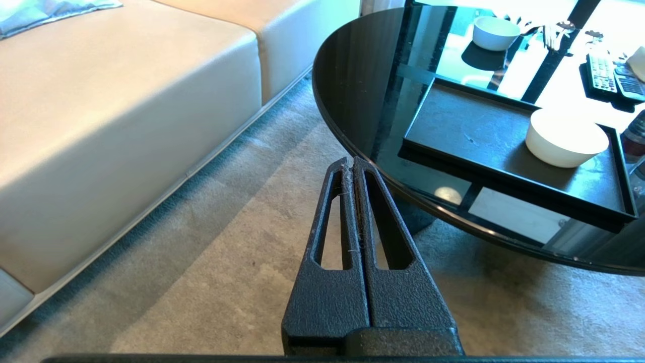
Query: Which of the two, the point at column 479, row 148 or the point at column 254, row 305, is further from the camera?
Result: The point at column 254, row 305.
Query: Camera-to-point at column 213, row 229 range in centimeters?
Result: Roughly 97.4 cm.
Query: Judging by depth only, is the point at column 322, row 165 nearer to the viewer than the point at column 190, row 345? Reply YES or NO.
Result: NO.
Query: How much distance separates the camera from the point at column 174, row 89 in centimeters?
Result: Roughly 74.8 cm.
